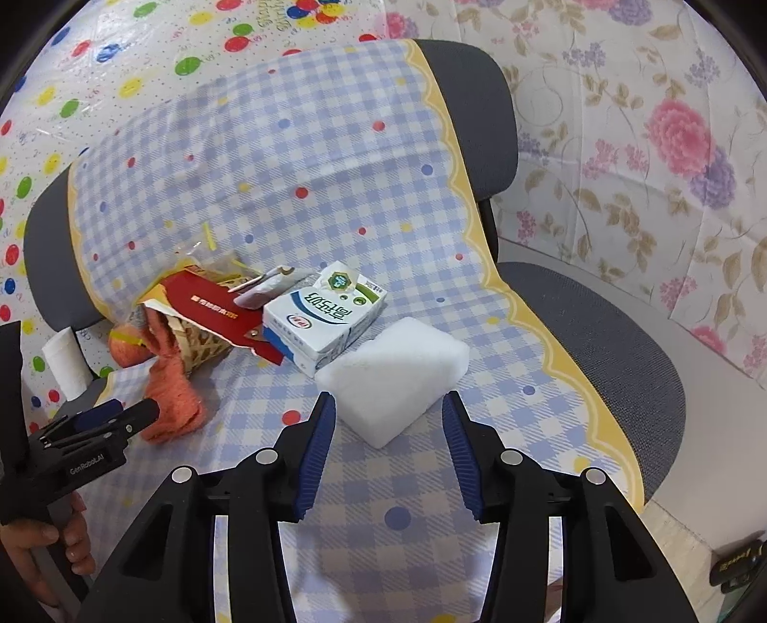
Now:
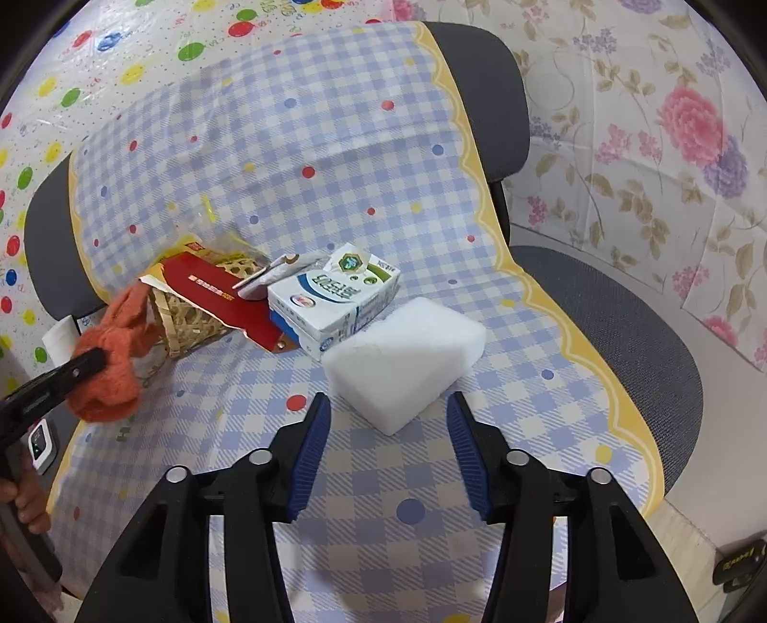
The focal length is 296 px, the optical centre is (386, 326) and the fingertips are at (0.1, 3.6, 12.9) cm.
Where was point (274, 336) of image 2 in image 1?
[270, 354]
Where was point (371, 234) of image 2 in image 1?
[362, 253]
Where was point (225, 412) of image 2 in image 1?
[224, 426]
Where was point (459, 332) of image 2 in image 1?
[445, 350]
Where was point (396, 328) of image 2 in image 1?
[385, 346]
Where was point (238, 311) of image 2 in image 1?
[238, 328]
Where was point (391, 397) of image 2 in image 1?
[380, 412]
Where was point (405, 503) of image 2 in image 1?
[392, 511]
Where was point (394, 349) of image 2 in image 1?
[383, 366]
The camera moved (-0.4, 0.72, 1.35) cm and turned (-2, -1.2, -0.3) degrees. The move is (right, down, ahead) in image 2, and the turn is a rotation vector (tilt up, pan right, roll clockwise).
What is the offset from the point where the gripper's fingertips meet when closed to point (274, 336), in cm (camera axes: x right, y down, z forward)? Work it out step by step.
Match in image 1: (270, 354)
Lens distortion: small
With the camera's turn undone = (270, 354) rotated by (2, 1.2, 0.3) degrees = (277, 343)
Disparity in y = 343 - 336 = 7 px, too small to triangulate
Depth by eye: about 24.8 cm
Right of the camera: about -9.9 cm
Down from the camera: about 0.9 cm
From the fingertips = (right, down, depth) - fingertips = (-9.9, 0.9, 24.8) - (0.1, 3.6, 12.9) = (-10.0, -2.7, 11.9) cm
Between the fingers? no
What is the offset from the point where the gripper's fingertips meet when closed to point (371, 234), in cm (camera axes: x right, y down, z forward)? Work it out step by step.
Match in image 1: (362, 253)
Lens distortion: small
With the camera's turn undone = (362, 253) rotated by (2, 1.2, 0.3) degrees = (368, 242)
Disparity in y = 242 - 234 = 8 px, too small to triangulate
Depth by eye: about 34.7 cm
Right of the camera: about -1.8 cm
Down from the camera: about -11.2 cm
From the fingertips = (right, down, depth) - fingertips = (-1.8, -11.2, 34.7) - (0.1, 3.6, 12.9) = (-1.9, -14.8, 21.8) cm
Between the fingers? no
